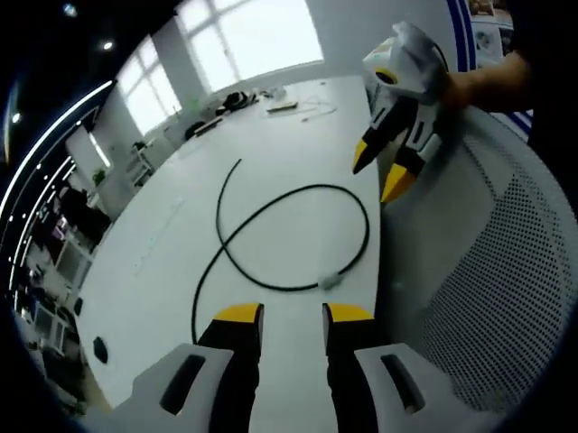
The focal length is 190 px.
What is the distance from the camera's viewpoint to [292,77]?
1.821 m

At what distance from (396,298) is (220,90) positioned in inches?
113.82

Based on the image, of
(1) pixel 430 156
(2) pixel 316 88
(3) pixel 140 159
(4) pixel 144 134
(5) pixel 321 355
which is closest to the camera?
(1) pixel 430 156

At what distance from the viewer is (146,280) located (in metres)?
0.367

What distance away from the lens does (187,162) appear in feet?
2.627

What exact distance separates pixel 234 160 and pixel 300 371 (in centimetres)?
63.2

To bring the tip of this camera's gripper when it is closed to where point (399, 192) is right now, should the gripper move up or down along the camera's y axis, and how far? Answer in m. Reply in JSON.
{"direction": "up", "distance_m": 0.086}

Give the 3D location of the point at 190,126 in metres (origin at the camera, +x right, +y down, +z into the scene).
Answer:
(-0.862, -0.764, 1.315)

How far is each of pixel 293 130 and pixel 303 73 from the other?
1.733 metres

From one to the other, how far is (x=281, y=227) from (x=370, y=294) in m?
0.203

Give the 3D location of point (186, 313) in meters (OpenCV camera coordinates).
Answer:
(-0.199, 0.182, 0.286)

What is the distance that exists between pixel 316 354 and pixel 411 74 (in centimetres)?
33.1

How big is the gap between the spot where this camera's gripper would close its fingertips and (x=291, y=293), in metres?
0.166

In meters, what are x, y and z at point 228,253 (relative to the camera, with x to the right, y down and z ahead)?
(-0.124, 0.069, 0.350)

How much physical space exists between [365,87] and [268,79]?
4.935 feet

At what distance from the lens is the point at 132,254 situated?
0.461 meters

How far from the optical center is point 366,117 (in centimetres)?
60.3

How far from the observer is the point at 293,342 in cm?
22.0

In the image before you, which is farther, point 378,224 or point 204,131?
point 204,131

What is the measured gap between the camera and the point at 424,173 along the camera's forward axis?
21.0cm

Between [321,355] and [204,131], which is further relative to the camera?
[204,131]

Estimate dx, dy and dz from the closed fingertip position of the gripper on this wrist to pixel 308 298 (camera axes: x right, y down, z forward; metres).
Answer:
(0.020, 0.059, 0.144)

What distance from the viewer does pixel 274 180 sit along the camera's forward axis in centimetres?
47.3

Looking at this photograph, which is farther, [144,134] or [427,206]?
[144,134]

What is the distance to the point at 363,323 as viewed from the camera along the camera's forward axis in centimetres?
7.7

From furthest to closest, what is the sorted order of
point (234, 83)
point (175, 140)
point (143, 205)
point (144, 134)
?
point (144, 134) → point (234, 83) → point (175, 140) → point (143, 205)

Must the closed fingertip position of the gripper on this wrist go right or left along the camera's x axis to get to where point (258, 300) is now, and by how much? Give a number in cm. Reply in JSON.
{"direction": "left", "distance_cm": 5.6}
